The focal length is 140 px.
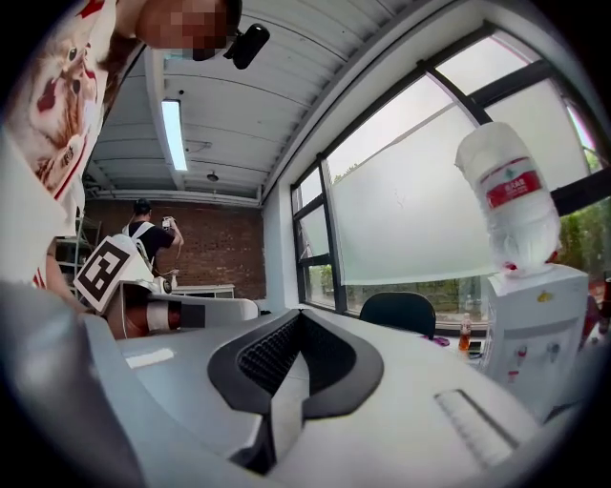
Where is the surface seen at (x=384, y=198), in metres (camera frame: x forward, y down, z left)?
(1.137, -0.377, -0.734)

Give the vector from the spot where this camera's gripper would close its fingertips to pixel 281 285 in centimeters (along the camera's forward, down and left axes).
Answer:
(214.2, 65.1, 30.2)

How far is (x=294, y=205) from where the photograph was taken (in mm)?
2517

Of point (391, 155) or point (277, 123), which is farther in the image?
point (277, 123)

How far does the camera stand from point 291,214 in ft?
8.178

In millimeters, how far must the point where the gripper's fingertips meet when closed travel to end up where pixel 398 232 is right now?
1224

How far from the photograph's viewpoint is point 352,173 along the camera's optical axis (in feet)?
4.746

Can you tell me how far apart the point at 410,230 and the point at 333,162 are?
1283 millimetres

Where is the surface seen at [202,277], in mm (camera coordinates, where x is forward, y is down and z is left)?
(2467, 708, 1899)

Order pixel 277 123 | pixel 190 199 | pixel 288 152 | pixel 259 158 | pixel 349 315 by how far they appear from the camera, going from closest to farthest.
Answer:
pixel 349 315
pixel 277 123
pixel 288 152
pixel 259 158
pixel 190 199

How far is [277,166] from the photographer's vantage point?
7.412ft

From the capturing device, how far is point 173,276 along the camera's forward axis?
2036 mm

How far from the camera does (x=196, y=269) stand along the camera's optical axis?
2433 millimetres

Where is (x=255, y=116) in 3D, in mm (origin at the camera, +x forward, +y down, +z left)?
(1439, -1574, 566)

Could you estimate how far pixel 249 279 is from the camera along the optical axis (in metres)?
2.937

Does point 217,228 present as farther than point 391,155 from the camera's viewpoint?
Yes

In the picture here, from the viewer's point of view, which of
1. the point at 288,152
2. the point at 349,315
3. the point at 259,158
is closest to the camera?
the point at 349,315

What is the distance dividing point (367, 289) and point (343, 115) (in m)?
1.849

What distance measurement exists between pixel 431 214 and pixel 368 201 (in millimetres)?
588

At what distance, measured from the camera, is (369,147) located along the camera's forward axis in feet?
4.014

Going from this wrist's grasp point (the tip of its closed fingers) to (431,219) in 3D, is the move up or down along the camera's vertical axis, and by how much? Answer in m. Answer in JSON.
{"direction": "up", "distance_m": 0.207}

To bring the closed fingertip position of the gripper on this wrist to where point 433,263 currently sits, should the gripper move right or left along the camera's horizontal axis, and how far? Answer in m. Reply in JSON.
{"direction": "right", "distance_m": 0.922}

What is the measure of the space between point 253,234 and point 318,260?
1.899 metres

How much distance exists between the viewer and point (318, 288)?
2091mm

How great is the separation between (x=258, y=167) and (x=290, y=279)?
2.059 meters

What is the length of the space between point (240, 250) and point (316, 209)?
6.212ft

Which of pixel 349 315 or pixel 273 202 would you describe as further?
pixel 273 202
